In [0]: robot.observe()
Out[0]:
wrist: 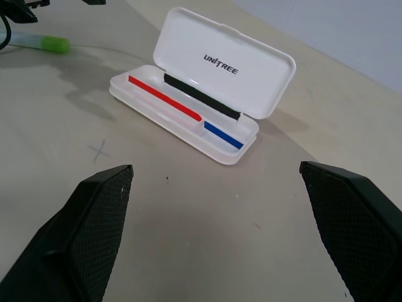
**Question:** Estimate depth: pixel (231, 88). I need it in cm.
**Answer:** About 31.6 centimetres

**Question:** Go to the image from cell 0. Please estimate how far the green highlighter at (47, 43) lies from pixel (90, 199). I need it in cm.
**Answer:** About 40.3 centimetres

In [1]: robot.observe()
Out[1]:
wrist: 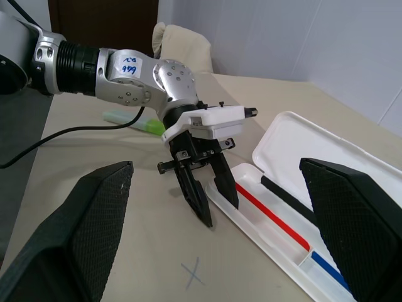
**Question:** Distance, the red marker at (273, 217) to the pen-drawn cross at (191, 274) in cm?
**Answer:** About 12.9 centimetres

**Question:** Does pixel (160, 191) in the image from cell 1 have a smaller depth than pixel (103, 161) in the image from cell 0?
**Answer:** No

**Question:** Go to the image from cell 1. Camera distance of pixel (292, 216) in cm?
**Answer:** About 31.6 centimetres

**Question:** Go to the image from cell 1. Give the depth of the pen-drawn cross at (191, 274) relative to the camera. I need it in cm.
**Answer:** About 23.0 centimetres

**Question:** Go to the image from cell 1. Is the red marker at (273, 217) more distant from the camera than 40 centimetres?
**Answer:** No

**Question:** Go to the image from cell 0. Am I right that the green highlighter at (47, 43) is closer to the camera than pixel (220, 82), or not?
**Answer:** No

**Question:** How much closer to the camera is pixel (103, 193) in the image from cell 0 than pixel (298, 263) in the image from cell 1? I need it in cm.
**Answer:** 18.6 centimetres

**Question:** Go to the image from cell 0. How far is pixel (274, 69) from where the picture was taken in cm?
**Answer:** About 28.2 centimetres

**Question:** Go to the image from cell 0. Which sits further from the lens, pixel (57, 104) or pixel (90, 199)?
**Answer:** Pixel (57, 104)

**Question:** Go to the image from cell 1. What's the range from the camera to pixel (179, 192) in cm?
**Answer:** About 31.1 centimetres

